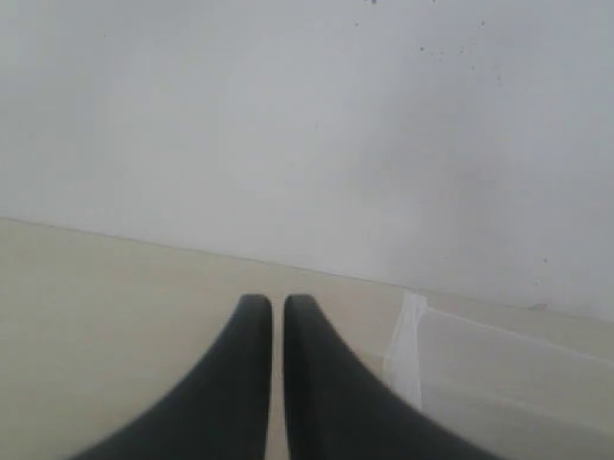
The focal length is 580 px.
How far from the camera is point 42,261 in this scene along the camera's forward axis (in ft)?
2.01

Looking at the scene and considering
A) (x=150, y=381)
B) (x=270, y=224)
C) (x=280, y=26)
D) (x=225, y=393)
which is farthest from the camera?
(x=270, y=224)

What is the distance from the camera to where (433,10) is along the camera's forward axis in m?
0.55

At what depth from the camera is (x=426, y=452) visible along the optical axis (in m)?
0.06

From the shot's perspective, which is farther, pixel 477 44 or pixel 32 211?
pixel 32 211

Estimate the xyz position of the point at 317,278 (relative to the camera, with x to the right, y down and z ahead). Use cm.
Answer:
(1.3, 5.7, 69.8)

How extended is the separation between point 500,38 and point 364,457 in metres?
0.57

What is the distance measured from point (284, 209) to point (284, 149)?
0.237ft

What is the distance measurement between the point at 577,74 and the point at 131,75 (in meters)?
0.44

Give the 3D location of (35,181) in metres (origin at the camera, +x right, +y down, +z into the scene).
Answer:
(-0.308, -0.055, 0.656)

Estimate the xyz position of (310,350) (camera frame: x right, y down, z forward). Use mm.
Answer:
(1, 19, 93)

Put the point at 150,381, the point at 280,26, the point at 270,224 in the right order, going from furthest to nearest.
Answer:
the point at 270,224 → the point at 280,26 → the point at 150,381

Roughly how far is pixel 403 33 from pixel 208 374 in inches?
21.03

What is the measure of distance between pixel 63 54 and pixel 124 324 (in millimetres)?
283

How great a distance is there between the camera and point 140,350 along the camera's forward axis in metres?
0.51

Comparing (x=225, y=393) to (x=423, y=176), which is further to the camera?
(x=423, y=176)

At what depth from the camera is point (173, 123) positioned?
24.26 inches

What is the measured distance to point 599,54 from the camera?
0.57 metres

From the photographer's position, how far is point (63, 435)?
0.41 metres

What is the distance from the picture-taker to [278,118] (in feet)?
2.00

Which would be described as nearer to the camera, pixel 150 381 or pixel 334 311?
pixel 150 381

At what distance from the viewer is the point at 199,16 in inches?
22.13

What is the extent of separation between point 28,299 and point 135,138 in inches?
7.78
